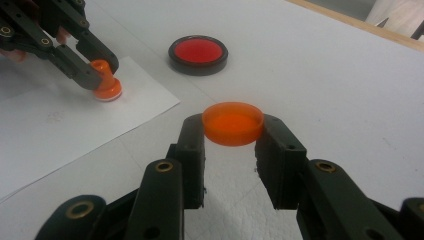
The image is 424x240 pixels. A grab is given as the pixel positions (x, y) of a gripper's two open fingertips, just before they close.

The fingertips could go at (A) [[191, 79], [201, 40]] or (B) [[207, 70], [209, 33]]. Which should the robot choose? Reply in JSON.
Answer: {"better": "A", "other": "finger_hits_object"}

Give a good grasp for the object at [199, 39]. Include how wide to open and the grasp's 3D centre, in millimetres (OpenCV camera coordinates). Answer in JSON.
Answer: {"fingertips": [[159, 57], [236, 58]], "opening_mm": 90, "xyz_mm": [-16, -73, 258]}

